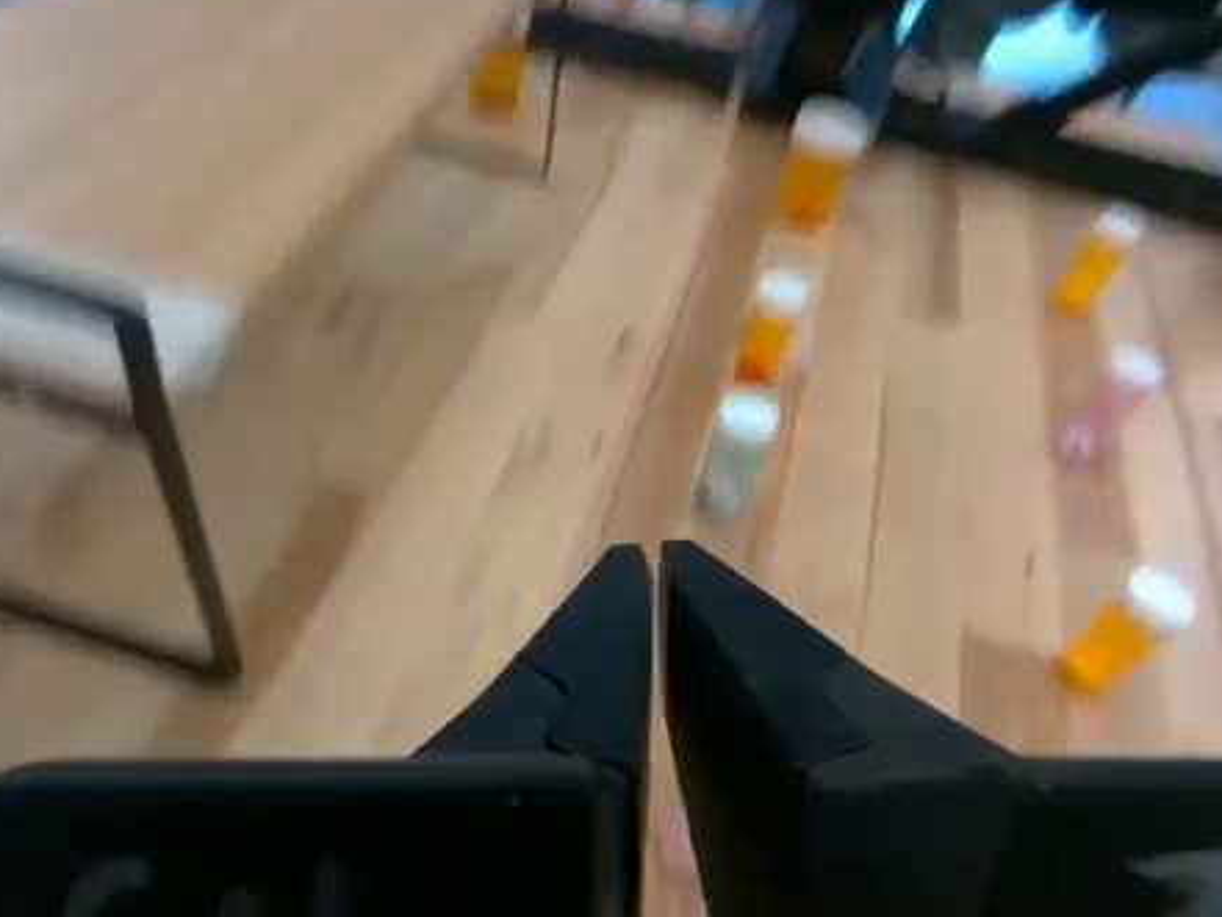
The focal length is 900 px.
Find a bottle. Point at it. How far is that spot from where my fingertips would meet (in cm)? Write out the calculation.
Where the fingertips would meet: pixel (649, 583), depth ≈ 11.0 cm
Bottle: pixel (1145, 616), depth ≈ 35.3 cm
Ahead = object depth - fingertip depth = 35.3 - 11.0 = 24.3 cm
Right of the fingertips ≈ 22.0 cm
Down from the fingertips ≈ 5.6 cm
Distance = √(ahead² + right² + down²) = √(24.3² + 22.0² + 5.6²) = 33.3 cm
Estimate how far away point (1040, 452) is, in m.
0.488
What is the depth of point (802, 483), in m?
0.451
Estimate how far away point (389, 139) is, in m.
0.347
